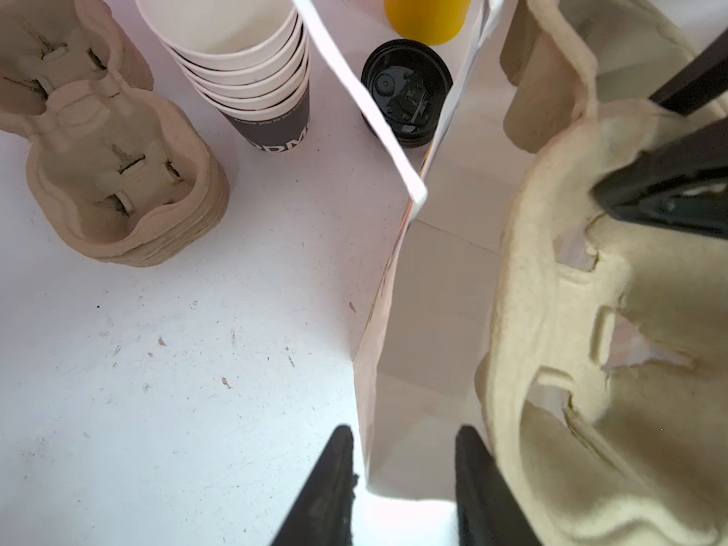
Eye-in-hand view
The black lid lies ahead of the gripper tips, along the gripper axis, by 336 mm.
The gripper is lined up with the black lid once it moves 5 mm to the right and 40 mm up.
